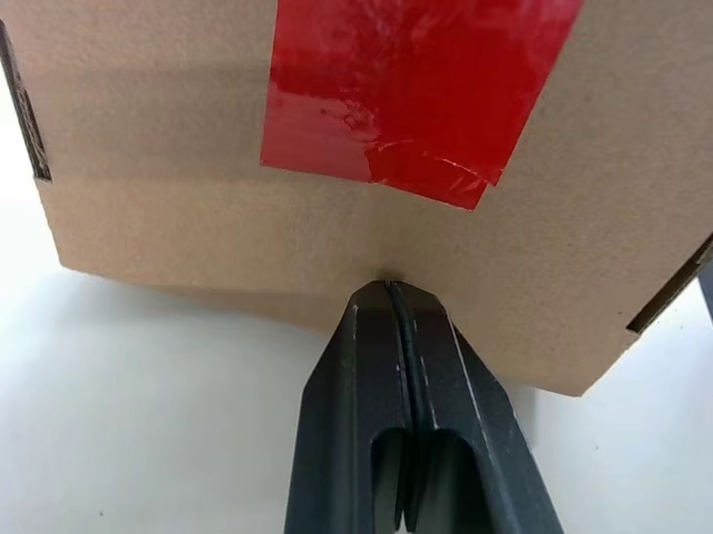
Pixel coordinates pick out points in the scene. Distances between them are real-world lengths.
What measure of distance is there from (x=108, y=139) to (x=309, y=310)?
0.054 meters

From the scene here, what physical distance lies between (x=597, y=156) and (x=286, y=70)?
2.04 inches

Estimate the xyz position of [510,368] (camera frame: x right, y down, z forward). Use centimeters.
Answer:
(3.8, 2.4, 10.6)

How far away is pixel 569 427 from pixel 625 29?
0.312 feet

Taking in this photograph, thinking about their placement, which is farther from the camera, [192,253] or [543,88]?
[192,253]

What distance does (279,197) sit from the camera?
8.5 centimetres

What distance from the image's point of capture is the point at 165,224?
9.2 cm

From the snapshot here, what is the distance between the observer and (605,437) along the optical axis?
0.116 meters

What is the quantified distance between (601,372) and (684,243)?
37mm

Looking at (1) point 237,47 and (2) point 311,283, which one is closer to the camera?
(1) point 237,47

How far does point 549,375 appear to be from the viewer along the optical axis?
0.345 feet

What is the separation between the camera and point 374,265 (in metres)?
0.092

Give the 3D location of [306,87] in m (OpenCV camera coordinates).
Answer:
(-0.008, -0.029, 0.069)

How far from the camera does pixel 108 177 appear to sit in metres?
0.087

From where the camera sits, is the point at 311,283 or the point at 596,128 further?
the point at 311,283

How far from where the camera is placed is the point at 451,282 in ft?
0.301

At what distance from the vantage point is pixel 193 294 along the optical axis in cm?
10.4

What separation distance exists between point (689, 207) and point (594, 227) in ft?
0.049

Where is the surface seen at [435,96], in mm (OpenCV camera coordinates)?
(12, -26, 66)

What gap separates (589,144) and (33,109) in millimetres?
100

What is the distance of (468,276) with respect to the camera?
0.296 ft
